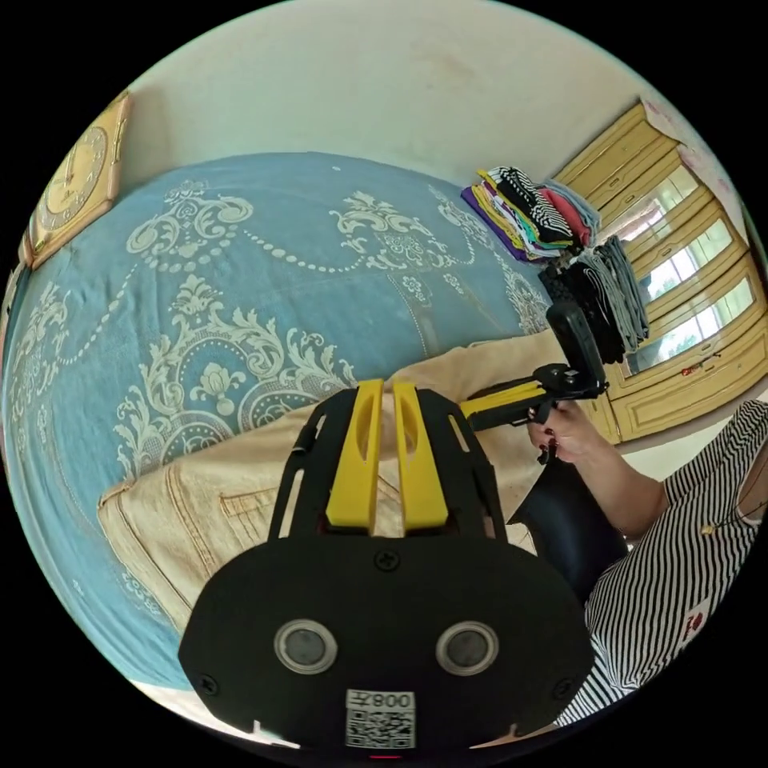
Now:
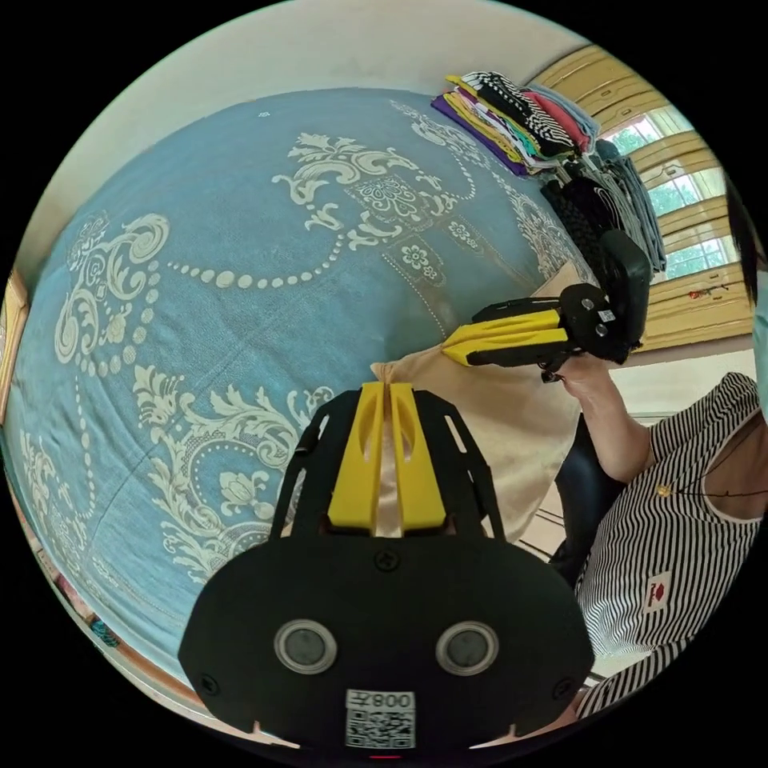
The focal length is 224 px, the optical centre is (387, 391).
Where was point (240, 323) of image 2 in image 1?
[277, 279]
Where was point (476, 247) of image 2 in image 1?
[462, 293]
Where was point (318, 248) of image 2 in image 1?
[345, 258]
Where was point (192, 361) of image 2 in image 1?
[234, 286]
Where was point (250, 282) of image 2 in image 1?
[294, 260]
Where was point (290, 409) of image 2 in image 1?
[287, 339]
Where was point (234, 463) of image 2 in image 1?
[224, 359]
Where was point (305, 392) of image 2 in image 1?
[303, 332]
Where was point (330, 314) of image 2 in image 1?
[340, 295]
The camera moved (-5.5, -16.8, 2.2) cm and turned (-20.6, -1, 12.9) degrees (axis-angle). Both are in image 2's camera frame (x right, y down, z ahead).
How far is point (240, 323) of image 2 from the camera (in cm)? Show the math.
Same point in image 1: (277, 279)
Lens distortion: too large to triangulate
Estimated depth ≈ 22.9 cm
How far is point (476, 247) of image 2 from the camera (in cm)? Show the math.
Same point in image 1: (462, 293)
Lens distortion: too large to triangulate
Estimated depth ≈ 37.2 cm
